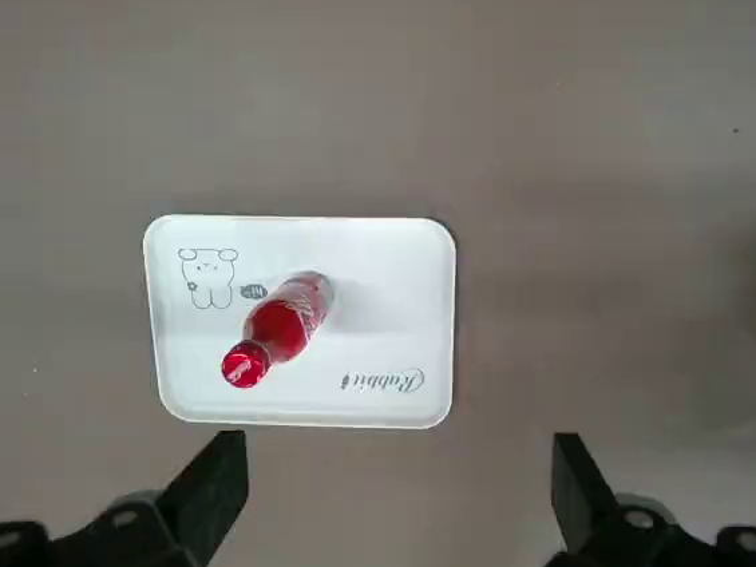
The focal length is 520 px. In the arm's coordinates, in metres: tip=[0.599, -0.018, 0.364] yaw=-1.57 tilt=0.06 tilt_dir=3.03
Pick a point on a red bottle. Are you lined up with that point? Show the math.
Red bottle: pixel (281, 325)
Spot straight below the gripper: (430, 254)
Error right in the picture ≈ -0.111 m
Error up in the picture ≈ -0.034 m
Picture right, in the arm's axes = (cos(yaw), sin(yaw)) = (cos(-1.57), sin(-1.57)) = (0.001, -1.000)
Picture up, in the arm's axes = (-sin(yaw), cos(yaw)) = (1.000, 0.001)
Move = error right × picture right + error up × picture up = -0.111 × (0.001, -1.000) + (-0.034) × (1.000, 0.001) = (-0.034, 0.111) m
Target = tip + move = (0.599, -0.018) + (-0.034, 0.111) = (0.565, 0.093) m
Distance to move = √((-0.034)² + 0.111²) = 0.116 m
Lined up (within 0.02 m)? 0.116 ≥ 0.02, so no
